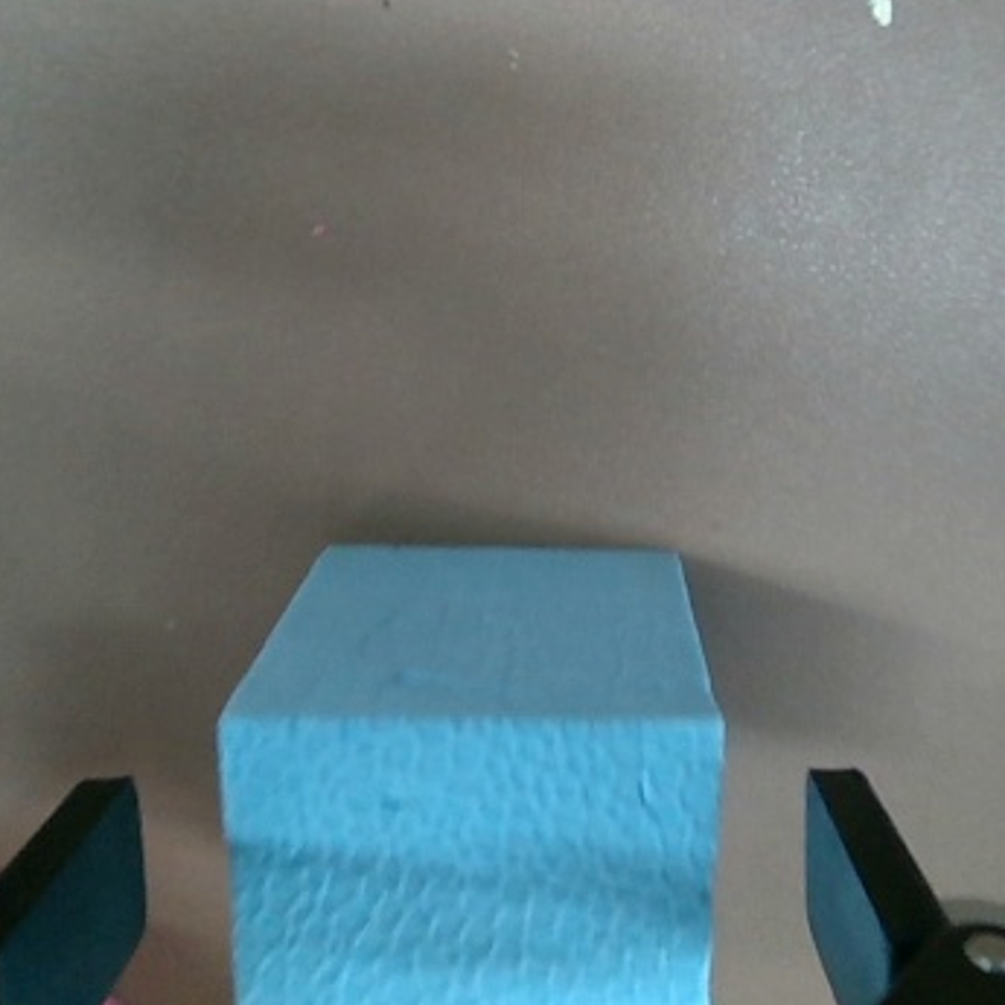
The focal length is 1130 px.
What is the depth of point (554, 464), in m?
0.18
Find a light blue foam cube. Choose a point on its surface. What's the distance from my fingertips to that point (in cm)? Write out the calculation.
Where the fingertips would meet: at (474, 793), depth ≈ 16.4 cm
Light blue foam cube: at (473, 735), depth ≈ 12.8 cm
Ahead = object depth − fingertip depth = 12.8 − 16.4 = -3.6 cm
Right of the fingertips ≈ 0.2 cm
Down from the fingertips ≈ -2.0 cm
Straight-line distance = √(ahead² + right² + down²) = √((-3.6)² + 0.2² + (-2.0)²) = 4.1 cm
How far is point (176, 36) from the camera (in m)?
0.17
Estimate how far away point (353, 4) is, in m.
0.17
